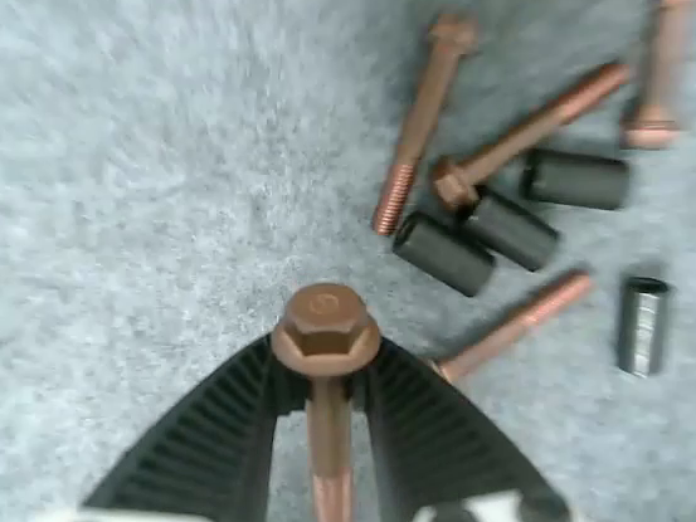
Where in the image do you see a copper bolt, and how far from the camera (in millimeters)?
[322,325], 112 millimeters

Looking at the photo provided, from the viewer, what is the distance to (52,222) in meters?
0.204

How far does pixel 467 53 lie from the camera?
19.2 centimetres

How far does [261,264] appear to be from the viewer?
0.213 metres

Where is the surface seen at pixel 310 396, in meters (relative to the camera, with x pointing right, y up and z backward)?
(-0.008, -0.029, -0.124)

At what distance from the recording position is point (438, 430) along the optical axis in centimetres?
9.6

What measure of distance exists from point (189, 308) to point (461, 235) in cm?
10.5

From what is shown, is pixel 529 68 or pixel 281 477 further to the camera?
pixel 281 477

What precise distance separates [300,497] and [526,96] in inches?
7.26

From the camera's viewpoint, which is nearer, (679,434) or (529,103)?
(529,103)

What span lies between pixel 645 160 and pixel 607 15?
0.054 metres

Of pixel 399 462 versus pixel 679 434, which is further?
pixel 679 434

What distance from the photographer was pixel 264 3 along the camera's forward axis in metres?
0.184

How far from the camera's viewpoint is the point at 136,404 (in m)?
0.227

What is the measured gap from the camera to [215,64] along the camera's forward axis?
0.623 feet

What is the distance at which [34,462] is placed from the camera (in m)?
0.231

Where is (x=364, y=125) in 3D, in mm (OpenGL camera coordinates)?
(6, 48, -198)

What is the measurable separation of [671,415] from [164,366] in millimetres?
212
